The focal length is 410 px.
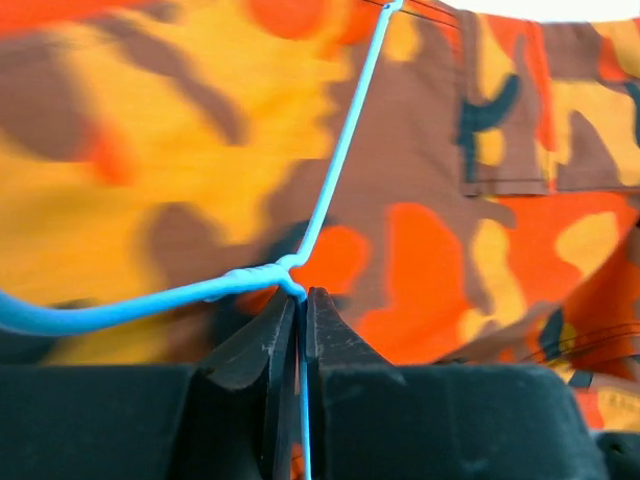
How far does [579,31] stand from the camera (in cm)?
26.2

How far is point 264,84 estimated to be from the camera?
7.11 inches

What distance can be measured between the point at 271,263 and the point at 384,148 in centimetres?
8.6

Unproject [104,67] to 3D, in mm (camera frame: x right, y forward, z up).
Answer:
(-79, 150, 63)

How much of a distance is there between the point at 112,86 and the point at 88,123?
18 millimetres

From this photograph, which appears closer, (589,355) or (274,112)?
(274,112)

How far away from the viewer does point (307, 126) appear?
0.617ft

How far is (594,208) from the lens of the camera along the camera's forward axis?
0.264 metres

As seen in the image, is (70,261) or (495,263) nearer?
(70,261)

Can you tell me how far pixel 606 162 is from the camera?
258 mm

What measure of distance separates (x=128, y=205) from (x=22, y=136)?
3.8cm

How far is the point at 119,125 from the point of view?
0.147m

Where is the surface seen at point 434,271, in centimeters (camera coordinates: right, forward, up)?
(6.0, 21.2, -1.7)

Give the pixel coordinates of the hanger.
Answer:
(340,150)

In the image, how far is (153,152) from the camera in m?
0.153

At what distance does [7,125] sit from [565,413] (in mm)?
165

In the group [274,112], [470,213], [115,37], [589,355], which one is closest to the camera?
[115,37]

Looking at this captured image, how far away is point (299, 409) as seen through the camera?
0.398ft
